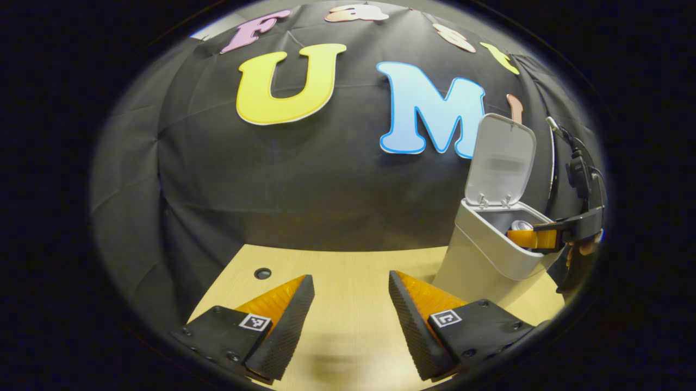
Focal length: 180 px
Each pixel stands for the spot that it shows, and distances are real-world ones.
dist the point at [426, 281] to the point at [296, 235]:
17.1 in
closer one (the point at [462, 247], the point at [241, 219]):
the point at [462, 247]
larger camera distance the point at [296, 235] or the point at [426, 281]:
the point at [296, 235]
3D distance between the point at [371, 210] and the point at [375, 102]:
13.4 in
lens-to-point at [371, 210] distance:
19.6 in
